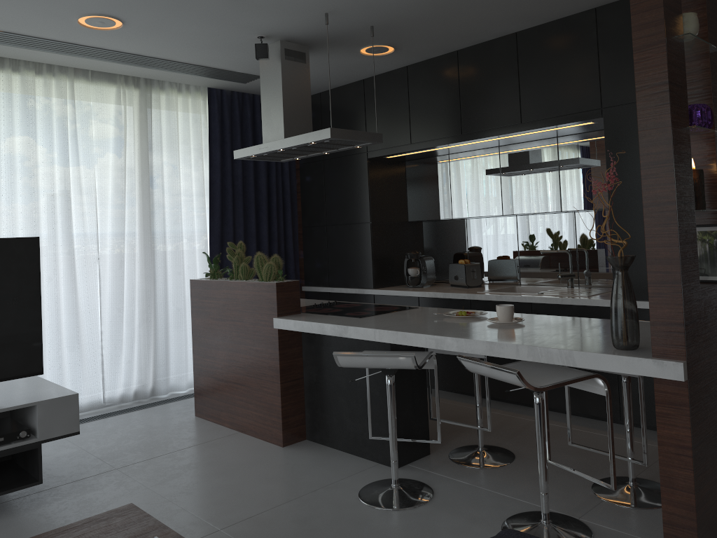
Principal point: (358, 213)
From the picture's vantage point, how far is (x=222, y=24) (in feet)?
12.4

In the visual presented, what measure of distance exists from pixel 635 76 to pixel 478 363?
3.93 feet

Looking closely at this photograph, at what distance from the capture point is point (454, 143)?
4.62m

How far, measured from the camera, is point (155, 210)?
5.05 meters

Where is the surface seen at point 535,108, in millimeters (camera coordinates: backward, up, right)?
(-4102, 695, 1177)

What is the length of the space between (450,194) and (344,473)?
2.66 m

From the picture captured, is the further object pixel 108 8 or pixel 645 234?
pixel 108 8

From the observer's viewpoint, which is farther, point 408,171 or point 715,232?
point 408,171

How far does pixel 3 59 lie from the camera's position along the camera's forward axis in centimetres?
434

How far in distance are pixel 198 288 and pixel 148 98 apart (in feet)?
5.61

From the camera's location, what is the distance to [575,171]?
14.5ft

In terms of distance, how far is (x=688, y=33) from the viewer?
2.15 metres

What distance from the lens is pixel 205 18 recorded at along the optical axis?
3.69 meters

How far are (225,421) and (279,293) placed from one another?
1.07 m

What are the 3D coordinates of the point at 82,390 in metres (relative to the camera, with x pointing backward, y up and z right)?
(-4.54, -1.30, -2.02)

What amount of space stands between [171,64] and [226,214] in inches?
55.4

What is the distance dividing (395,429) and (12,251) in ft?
6.84

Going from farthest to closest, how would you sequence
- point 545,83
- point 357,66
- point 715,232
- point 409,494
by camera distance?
1. point 357,66
2. point 545,83
3. point 409,494
4. point 715,232

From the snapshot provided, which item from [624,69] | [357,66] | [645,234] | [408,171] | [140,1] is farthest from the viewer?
[408,171]

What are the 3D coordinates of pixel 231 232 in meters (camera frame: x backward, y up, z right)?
(-5.41, -0.17, -1.11)

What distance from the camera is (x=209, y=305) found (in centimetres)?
421

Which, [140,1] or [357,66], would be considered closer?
[140,1]

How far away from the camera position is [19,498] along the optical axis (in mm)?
3060
